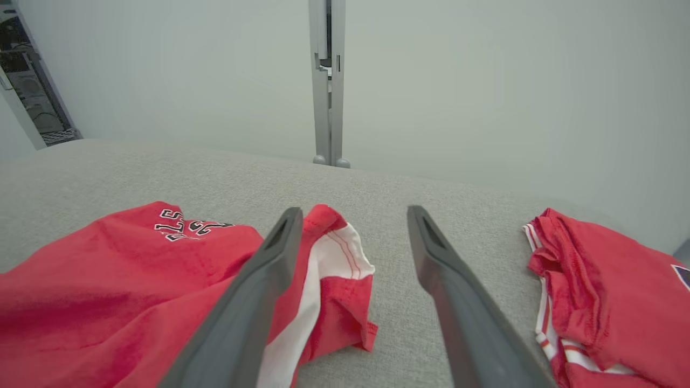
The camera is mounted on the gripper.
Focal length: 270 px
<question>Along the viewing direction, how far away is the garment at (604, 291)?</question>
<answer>Estimated at 0.198 m.</answer>
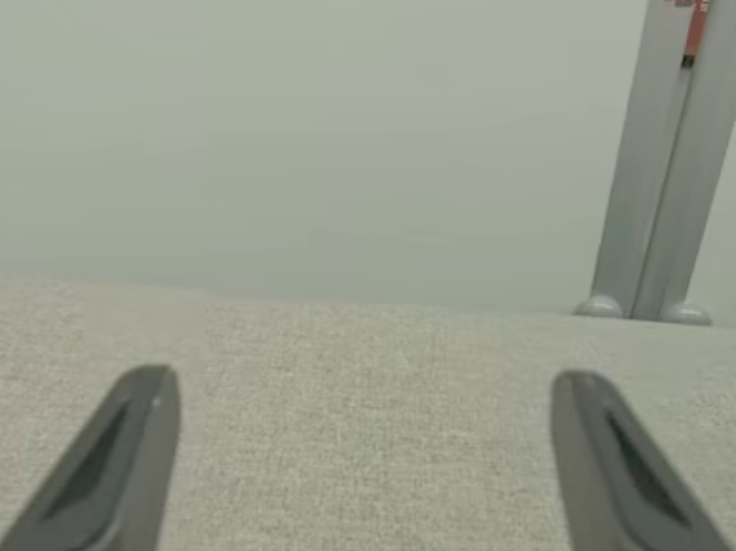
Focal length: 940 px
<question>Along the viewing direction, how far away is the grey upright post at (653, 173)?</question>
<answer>Estimated at 0.713 m.</answer>
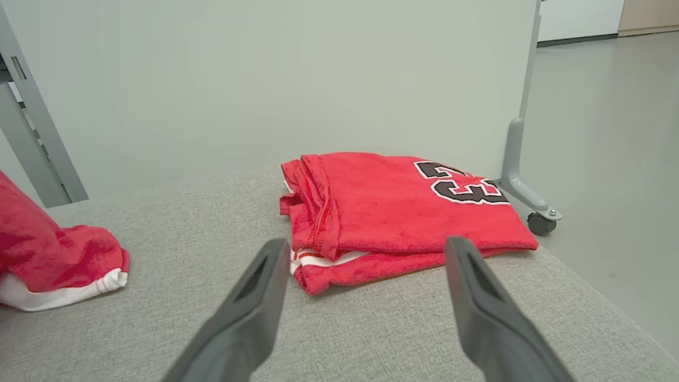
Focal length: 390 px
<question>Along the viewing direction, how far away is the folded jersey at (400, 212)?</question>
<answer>Estimated at 0.337 m.</answer>
